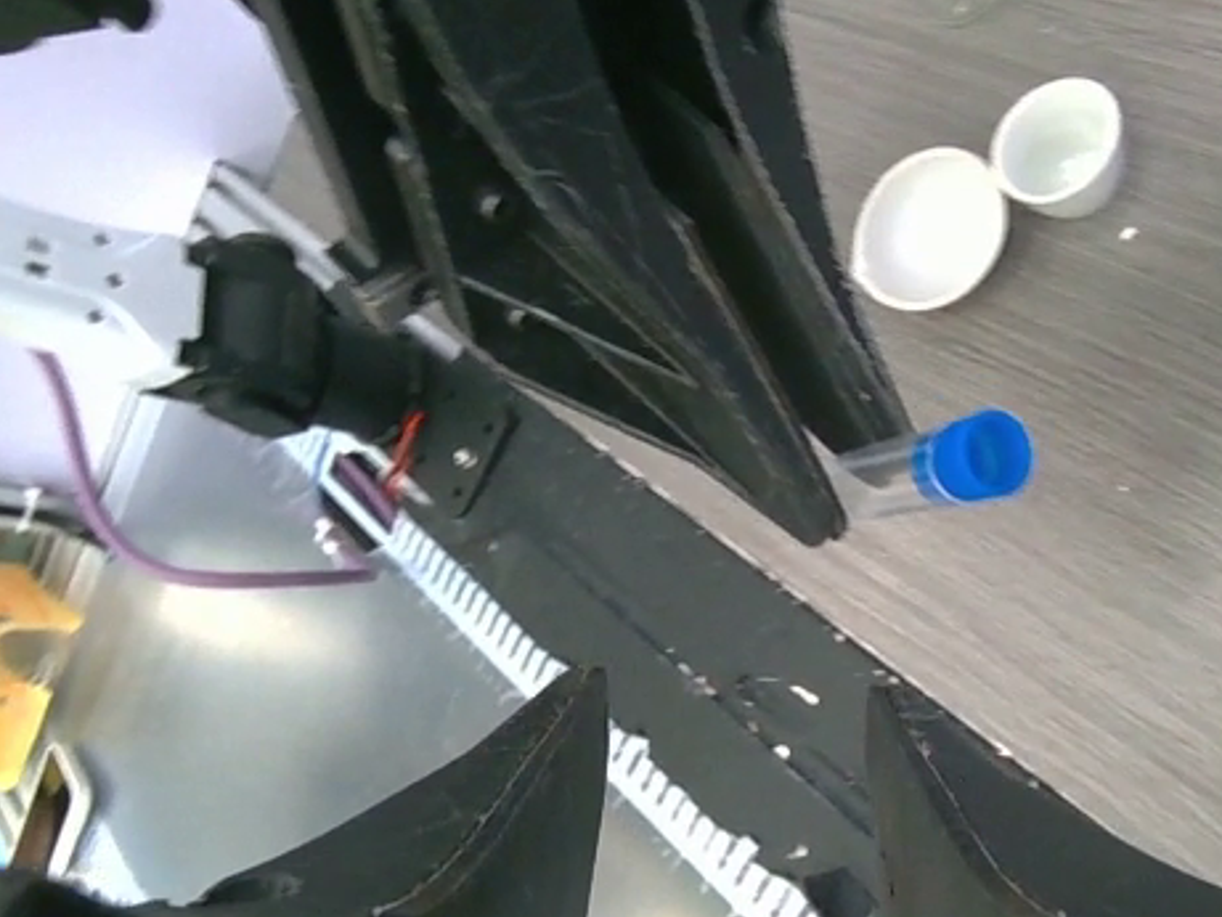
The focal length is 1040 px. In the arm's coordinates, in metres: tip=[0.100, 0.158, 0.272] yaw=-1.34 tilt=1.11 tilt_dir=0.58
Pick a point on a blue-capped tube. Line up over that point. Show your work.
Blue-capped tube: pixel (974, 462)
Spot straight below the gripper: (1162, 699)
Error right in the image ≈ 0.031 m, ignoring height (the point only appears left of the landing spot because of the viewpoint)
Error up in the image ≈ 0.033 m
Image right, in the arm's axes = (cos(yaw), sin(yaw)) = (cos(-1.34), sin(-1.34)) = (0.229, -0.973)
Image up, in the arm's axes = (-sin(yaw), cos(yaw)) = (0.973, 0.229)
Move = error right × image right + error up × image up = 0.031 × (0.229, -0.973) + 0.033 × (0.973, 0.229) = (0.039, -0.023) m
New position = tip + move = (0.100, 0.158) + (0.039, -0.023) = (0.139, 0.135) m
Distance to move = √(0.039² + (-0.023)²) = 0.045 m
Lined up already (within 0.02 m)? 0.045 ≥ 0.02, so no
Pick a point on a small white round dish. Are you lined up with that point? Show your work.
Small white round dish: pixel (934, 218)
Spot straight below the gripper: (1162, 699)
Error right in the image ≈ -0.075 m
Error up in the image ≈ 0.190 m
Image right, in the arm's axes = (cos(yaw), sin(yaw)) = (cos(-1.34), sin(-1.34)) = (0.229, -0.973)
Image up, in the arm's axes = (-sin(yaw), cos(yaw)) = (0.973, 0.229)
Move = error right × image right + error up × image up = -0.075 × (0.229, -0.973) + 0.190 × (0.973, 0.229) = (0.168, 0.116) m
New position = tip + move = (0.100, 0.158) + (0.168, 0.116) = (0.268, 0.274) m
Distance to move = √(0.168² + 0.116²) = 0.204 m
Lined up (within 0.02 m)? 0.204 ≥ 0.02, so no
